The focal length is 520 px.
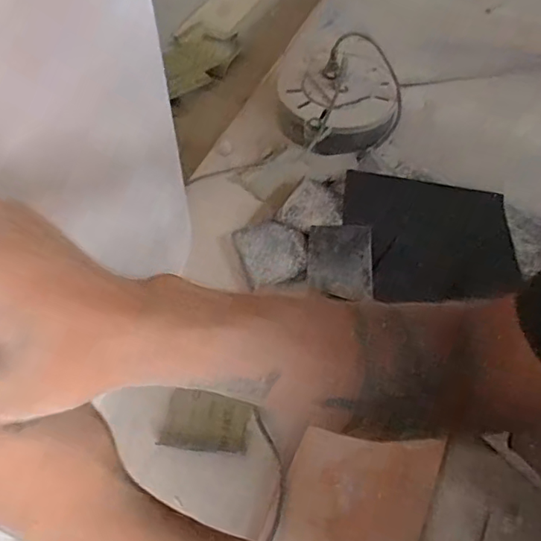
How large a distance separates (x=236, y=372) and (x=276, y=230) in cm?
54.8

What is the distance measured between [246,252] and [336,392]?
503 millimetres

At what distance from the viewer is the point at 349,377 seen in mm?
307

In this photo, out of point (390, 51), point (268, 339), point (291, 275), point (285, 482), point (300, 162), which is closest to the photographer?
point (268, 339)

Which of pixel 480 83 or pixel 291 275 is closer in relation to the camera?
pixel 291 275

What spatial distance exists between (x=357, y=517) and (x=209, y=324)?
1.470ft

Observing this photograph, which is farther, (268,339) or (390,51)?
(390,51)

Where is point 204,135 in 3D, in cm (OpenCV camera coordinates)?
(-16.3, -33.2, 127.6)

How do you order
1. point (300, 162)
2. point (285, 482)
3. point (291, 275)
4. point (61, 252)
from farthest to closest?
point (300, 162), point (291, 275), point (285, 482), point (61, 252)

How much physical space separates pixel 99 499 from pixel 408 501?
47.4cm

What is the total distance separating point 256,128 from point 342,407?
702 mm

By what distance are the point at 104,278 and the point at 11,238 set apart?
46 millimetres

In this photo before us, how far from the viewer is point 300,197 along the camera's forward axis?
2.793 feet

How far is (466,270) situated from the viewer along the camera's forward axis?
810 mm

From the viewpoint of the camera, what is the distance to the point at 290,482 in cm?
61.4

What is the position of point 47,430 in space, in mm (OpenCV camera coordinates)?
(-103, 74, 239)

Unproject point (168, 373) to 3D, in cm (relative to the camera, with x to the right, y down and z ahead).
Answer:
(-5.0, 5.0, 25.2)

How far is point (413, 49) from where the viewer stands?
3.789ft

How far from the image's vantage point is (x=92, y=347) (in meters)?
0.226

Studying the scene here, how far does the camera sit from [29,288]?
211mm

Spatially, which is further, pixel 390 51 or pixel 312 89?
pixel 390 51

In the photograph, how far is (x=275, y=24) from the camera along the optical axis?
1.232 metres

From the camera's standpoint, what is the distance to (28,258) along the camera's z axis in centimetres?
21.8
